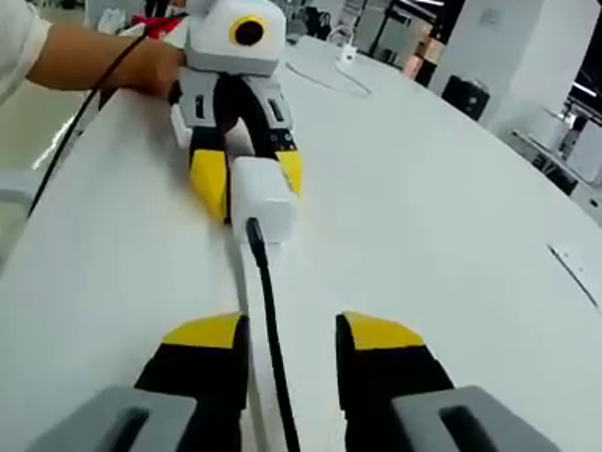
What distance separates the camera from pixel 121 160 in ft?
0.71

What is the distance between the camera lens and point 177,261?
170 mm

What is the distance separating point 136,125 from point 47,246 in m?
0.16

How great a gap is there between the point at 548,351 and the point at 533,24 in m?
3.03

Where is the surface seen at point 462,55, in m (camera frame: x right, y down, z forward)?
(1.653, -1.647, 2.724)

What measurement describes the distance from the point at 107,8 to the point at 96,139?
123.7 cm

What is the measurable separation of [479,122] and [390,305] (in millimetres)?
2973

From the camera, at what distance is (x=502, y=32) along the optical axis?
222.9 centimetres

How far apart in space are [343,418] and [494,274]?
22.6cm

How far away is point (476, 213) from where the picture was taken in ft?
1.26

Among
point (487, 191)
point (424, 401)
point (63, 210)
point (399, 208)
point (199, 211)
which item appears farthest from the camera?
point (487, 191)

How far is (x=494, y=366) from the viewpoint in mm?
183

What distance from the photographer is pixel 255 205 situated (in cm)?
18.5

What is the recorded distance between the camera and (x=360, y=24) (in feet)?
17.59

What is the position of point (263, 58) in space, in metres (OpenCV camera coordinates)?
(-0.031, -0.140, 0.252)

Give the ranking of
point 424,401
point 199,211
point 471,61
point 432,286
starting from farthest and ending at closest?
point 471,61 → point 432,286 → point 199,211 → point 424,401

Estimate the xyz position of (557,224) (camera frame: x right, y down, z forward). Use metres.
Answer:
(0.492, 0.019, 0.499)

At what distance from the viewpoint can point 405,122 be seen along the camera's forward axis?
633mm

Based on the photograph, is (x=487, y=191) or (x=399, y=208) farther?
(x=487, y=191)

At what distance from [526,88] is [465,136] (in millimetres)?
2346

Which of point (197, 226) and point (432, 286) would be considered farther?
point (432, 286)

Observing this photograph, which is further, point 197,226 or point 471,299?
point 471,299

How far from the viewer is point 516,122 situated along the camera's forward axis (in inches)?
97.03
